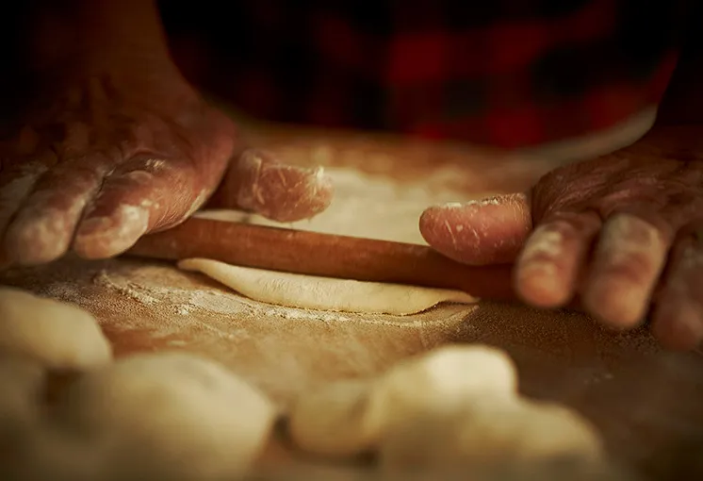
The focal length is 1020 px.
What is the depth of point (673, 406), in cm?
31.0
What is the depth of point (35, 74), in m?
0.44
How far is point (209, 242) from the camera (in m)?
0.40
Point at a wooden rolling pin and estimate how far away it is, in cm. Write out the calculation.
Location: (323, 257)
Edges: (142, 238), (510, 280)
Span in the image = sqrt((510 - 142)**2 + (280 - 238)**2) = 370 px
Real span ~ 14.1 cm
Distance = focal length * real span / span in the image = 1020 * 14.1 / 370 = 38.9 cm
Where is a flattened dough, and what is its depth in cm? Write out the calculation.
Location: (325, 290)
Edges: (178, 264), (475, 301)
Span in the image = sqrt((475 - 178)**2 + (301 - 264)**2) = 299 px
Real span ~ 11.0 cm
Distance = focal length * real span / span in the image = 1020 * 11.0 / 299 = 37.5 cm
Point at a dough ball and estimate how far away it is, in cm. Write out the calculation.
Location: (491, 438)
Edges: (382, 443), (596, 434)
Span in the image = sqrt((596 - 382)**2 + (443 - 434)**2) = 214 px
Real span ~ 5.6 cm
Distance = focal length * real span / span in the image = 1020 * 5.6 / 214 = 26.7 cm
